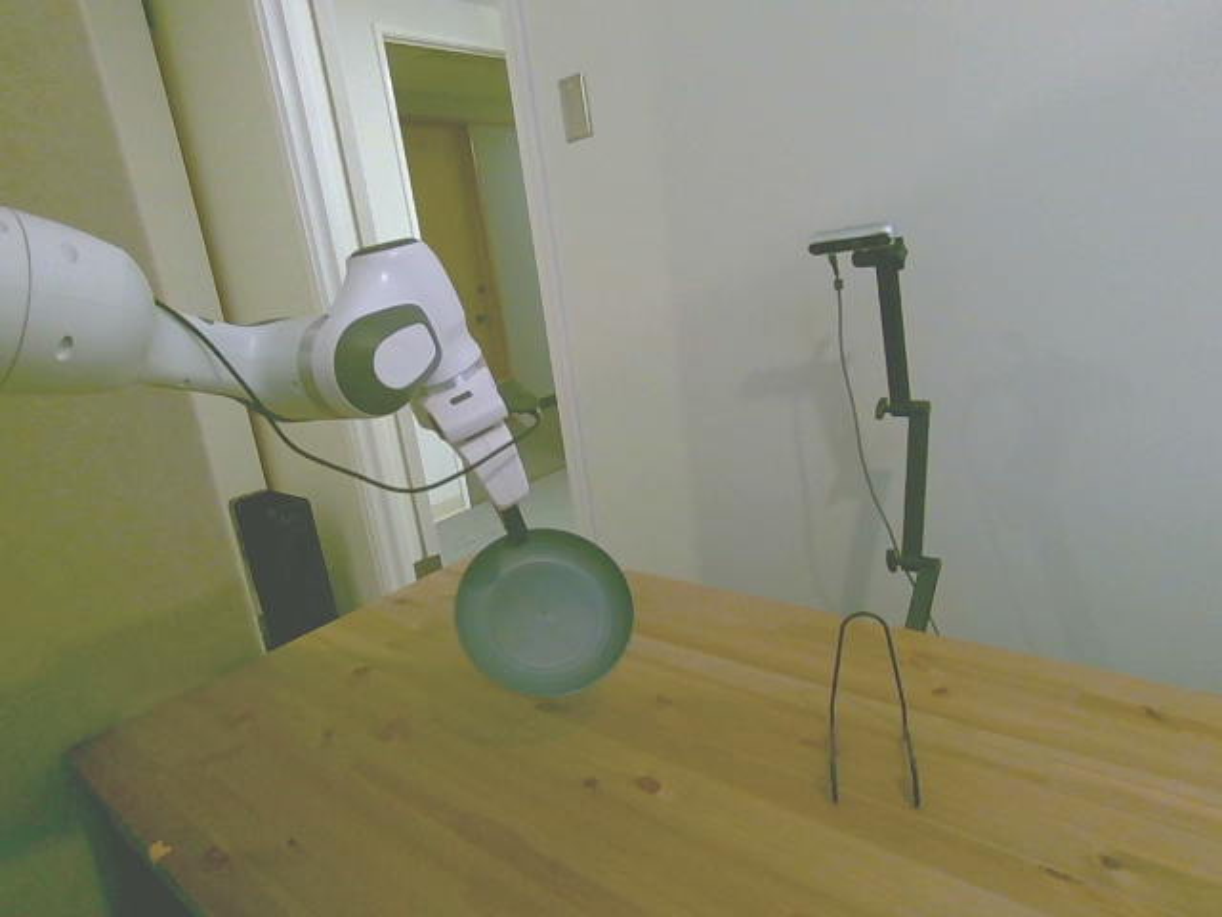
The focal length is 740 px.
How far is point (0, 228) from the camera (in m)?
0.409
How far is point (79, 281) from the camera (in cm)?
43.2
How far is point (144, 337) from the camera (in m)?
0.476
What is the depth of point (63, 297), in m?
0.425
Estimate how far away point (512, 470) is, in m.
0.706
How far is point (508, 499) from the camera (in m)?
0.714
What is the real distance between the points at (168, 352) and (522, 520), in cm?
38.2
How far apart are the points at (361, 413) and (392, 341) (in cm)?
6.8
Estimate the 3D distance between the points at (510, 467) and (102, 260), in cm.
35.6
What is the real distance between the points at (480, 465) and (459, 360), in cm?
10.4
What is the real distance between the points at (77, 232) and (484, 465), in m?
0.349
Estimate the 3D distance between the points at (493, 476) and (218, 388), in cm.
24.6
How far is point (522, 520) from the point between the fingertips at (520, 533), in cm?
2.5
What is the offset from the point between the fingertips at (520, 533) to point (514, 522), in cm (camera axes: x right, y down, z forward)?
-0.4, -1.5, -2.2
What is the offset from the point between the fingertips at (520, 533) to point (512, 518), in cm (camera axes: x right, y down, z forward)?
-0.5, -2.0, -2.6
